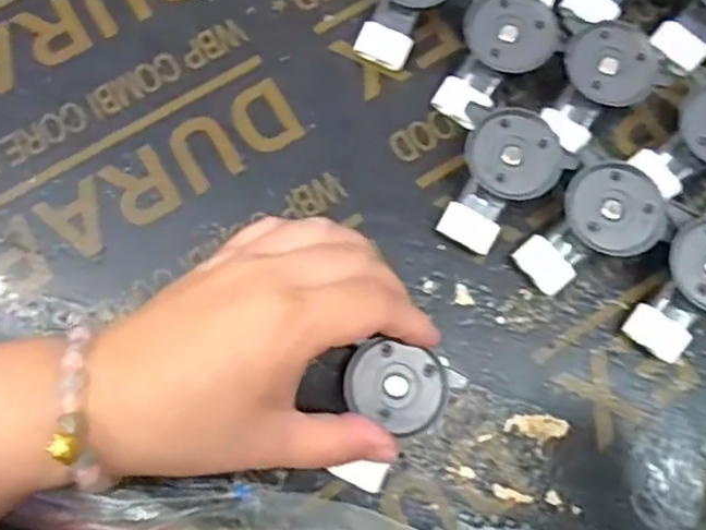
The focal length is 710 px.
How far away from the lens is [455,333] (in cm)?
34.5

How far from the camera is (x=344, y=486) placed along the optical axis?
329mm

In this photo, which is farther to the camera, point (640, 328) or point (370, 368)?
point (640, 328)

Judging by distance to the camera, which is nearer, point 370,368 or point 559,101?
point 370,368

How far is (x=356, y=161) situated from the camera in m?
0.357

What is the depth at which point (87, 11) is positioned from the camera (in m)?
0.355

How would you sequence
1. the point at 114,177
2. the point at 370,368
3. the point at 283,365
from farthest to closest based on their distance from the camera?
the point at 114,177
the point at 370,368
the point at 283,365

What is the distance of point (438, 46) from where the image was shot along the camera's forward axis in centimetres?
37.2

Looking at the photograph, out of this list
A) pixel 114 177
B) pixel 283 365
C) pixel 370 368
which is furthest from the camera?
pixel 114 177

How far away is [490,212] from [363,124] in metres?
0.078

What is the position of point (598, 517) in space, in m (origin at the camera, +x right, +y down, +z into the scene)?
(0.109, 0.112, 0.338)

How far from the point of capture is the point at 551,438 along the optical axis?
0.340 metres

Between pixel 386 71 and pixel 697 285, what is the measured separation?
17.8 cm

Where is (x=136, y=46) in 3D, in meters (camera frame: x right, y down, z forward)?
(-0.113, -0.114, 0.355)

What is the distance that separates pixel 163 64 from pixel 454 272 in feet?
0.596

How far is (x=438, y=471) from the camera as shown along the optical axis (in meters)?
0.333

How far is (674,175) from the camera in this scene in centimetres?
35.1

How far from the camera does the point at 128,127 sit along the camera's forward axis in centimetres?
34.8

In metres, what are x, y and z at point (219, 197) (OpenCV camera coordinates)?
(-0.067, -0.034, 0.349)

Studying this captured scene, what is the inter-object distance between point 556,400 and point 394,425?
8.3cm

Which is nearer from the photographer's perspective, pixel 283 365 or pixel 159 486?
pixel 283 365

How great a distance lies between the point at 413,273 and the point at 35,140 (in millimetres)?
199

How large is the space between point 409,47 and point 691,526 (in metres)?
0.257
